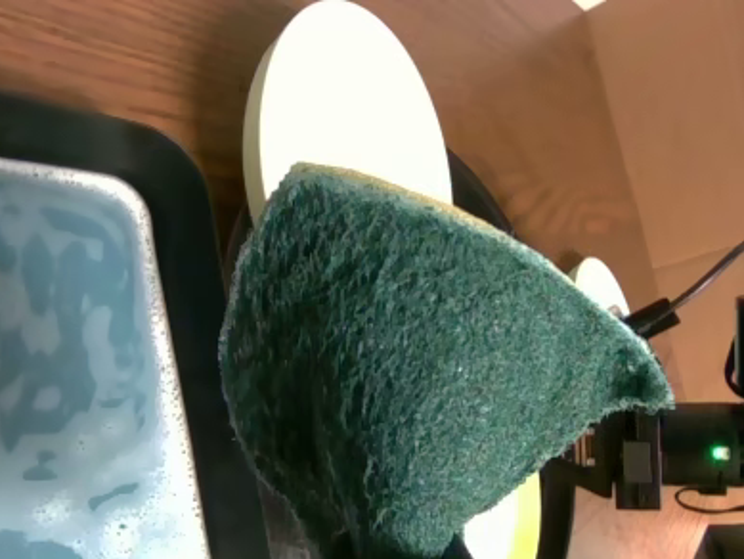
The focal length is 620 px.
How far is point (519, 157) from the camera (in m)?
0.616
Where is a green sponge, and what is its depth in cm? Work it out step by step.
Position in the image: (427, 362)
Endpoints: (291, 170), (509, 491)
Apparent span = sqrt((509 - 291)**2 + (491 - 170)**2) = 388 px
Actual span ~ 5.6 cm
Depth = focal length * actual span / apparent span = 620 * 5.6 / 388 = 8.9 cm
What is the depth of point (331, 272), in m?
0.087
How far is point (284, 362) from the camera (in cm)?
9.1
